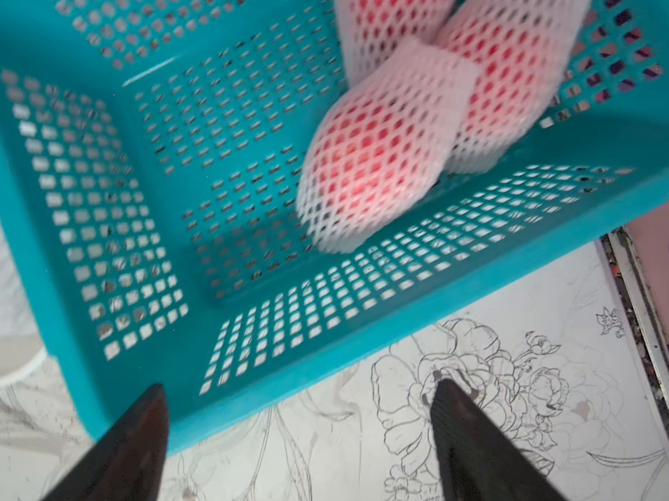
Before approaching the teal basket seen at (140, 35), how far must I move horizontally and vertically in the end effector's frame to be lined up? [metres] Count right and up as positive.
(-0.119, 0.070)

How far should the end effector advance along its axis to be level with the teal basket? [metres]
0.221

